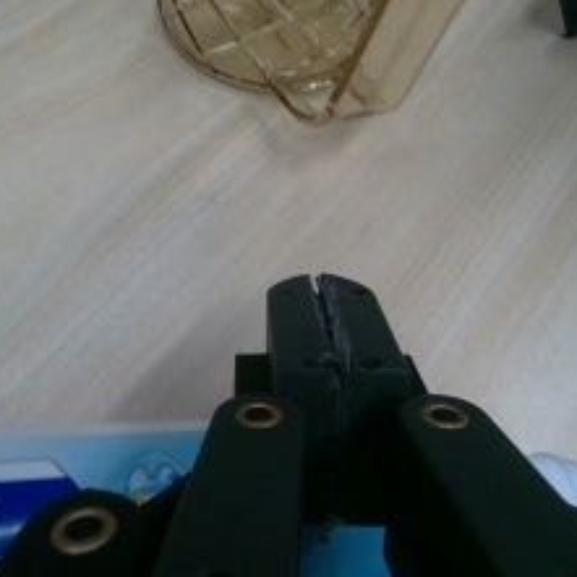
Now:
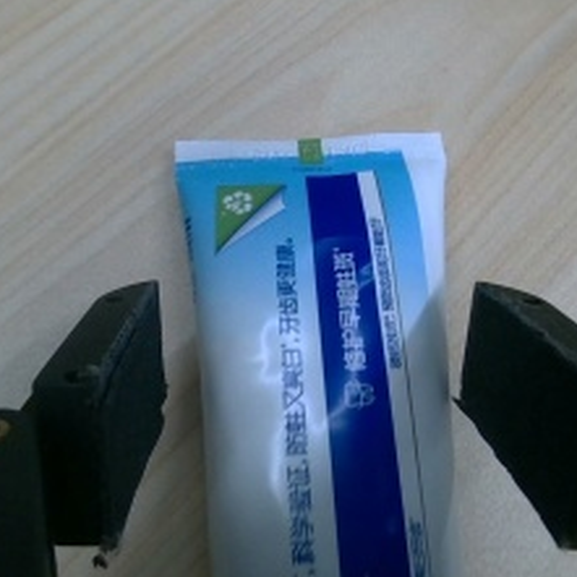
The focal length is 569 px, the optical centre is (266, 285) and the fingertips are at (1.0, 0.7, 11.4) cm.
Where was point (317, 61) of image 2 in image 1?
out of view
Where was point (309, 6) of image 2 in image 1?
out of view
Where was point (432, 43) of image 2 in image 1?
[54, 165]
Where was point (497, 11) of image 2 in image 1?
[121, 136]
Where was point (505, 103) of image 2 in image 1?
[119, 216]
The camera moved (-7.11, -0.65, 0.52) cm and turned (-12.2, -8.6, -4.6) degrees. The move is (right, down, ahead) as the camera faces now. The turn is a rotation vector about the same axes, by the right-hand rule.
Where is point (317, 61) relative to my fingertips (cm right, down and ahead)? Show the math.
Match in image 1: out of view, so can't triangulate
Estimated depth: about 13.8 cm
Right of the camera = (x - centre x) * depth / focal length = (317 - 266) * 13.8 / 569 = 1.2 cm
Down from the camera = (y - centre y) * depth / focal length = (61 - 285) * 13.8 / 569 = -5.4 cm
From the fingertips = (right, down, depth) - fingertips = (1.2, -5.4, 13.8) - (1.0, 0.7, 11.4) = (0.2, -6.1, 2.4) cm
Between the fingers? no
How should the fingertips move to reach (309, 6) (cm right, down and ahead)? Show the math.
Match in image 1: out of view, so can't triangulate
Estimated depth: about 14.2 cm
Right of the camera = (x - centre x) * depth / focal length = (309 - 266) * 14.2 / 569 = 1.1 cm
Down from the camera = (y - centre y) * depth / focal length = (6 - 285) * 14.2 / 569 = -7.0 cm
From the fingertips = (right, down, depth) - fingertips = (1.1, -7.0, 14.2) - (1.0, 0.7, 11.4) = (0.1, -7.7, 2.8) cm
Between the fingers? no
